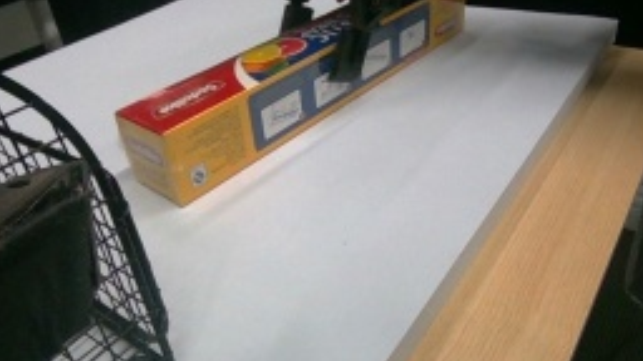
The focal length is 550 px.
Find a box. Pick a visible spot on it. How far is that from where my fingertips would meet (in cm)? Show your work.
Where the fingertips would meet: at (358, 201), depth ≈ 11.4 cm
Box: at (227, 114), depth ≈ 33.4 cm
Ahead = object depth - fingertip depth = 33.4 - 11.4 = 22.0 cm
Right of the fingertips ≈ -6.1 cm
Down from the fingertips ≈ -3.9 cm
Straight-line distance = √(ahead² + right² + down²) = √(22.0² + (-6.1)² + (-3.9)²) = 23.2 cm
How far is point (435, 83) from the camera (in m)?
0.443
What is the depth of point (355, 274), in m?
0.273
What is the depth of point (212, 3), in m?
0.694
